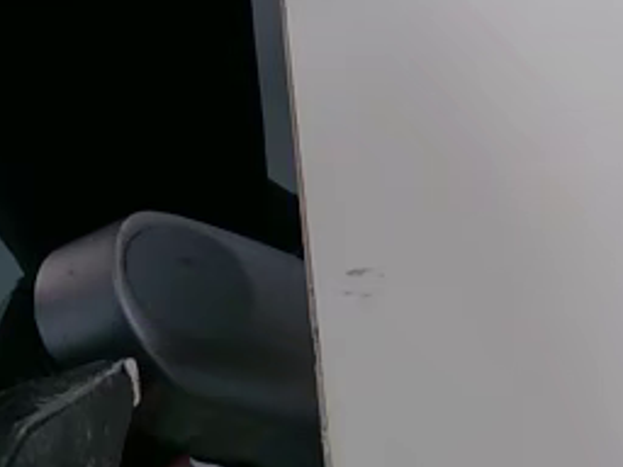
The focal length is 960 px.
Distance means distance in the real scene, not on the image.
How far from the spot at column 215, row 439 is the spot at column 424, row 339?
Answer:
275mm
Quick one: depth of the spot at column 402, row 166?
Answer:
195mm
How far is the spot at column 215, row 439 beyond the spot at column 337, row 351 as seen from the camera?
Answer:
251mm
Can you tell me whether the spot at column 424, row 339 or the spot at column 35, row 390 is closer to the camera?
Answer:
the spot at column 35, row 390
Find the distance between the spot at column 363, row 69 and the camera.
Answer:
221mm
How far into the scene is the spot at column 427, row 27, counting from the camera?
Answer:
221mm
